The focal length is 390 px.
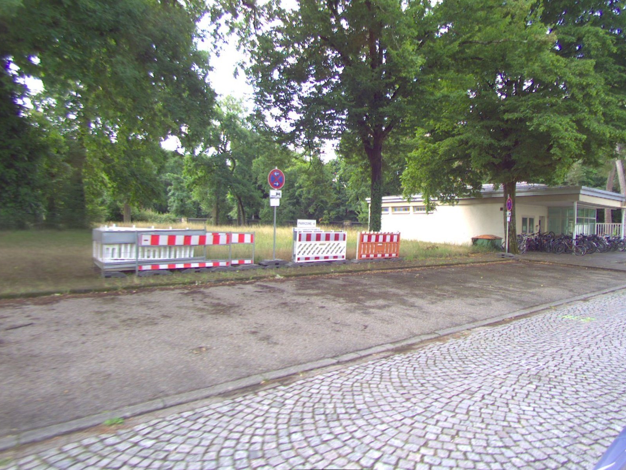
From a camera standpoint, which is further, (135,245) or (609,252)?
(609,252)

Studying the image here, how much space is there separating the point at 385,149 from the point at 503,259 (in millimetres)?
7298

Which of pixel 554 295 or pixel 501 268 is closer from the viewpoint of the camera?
pixel 554 295

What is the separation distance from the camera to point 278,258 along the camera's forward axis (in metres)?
12.9

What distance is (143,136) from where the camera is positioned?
56.2ft

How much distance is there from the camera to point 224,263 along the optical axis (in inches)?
433

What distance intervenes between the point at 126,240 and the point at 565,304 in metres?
10.2

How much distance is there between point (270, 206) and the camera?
174ft

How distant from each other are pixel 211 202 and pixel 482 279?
193ft

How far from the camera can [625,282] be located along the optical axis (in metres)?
11.9

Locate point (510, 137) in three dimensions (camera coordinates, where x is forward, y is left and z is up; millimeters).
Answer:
(16861, -8814, 4178)

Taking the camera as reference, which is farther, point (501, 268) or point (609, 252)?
point (609, 252)

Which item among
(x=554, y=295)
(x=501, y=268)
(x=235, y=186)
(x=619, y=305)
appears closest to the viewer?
(x=619, y=305)

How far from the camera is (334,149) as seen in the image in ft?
48.9

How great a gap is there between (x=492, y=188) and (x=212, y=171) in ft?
138

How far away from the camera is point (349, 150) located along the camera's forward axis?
15.2 m

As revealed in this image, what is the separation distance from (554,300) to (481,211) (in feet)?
63.3

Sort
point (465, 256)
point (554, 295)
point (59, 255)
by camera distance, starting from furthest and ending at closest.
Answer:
point (465, 256)
point (59, 255)
point (554, 295)

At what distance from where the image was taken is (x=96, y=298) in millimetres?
7481

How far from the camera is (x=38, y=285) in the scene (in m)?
8.12

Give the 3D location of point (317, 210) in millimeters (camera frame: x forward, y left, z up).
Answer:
(55446, -713, 3326)

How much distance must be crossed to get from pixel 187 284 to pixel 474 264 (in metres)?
11.5

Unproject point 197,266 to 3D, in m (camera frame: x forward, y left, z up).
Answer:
(10.50, 3.06, -0.80)
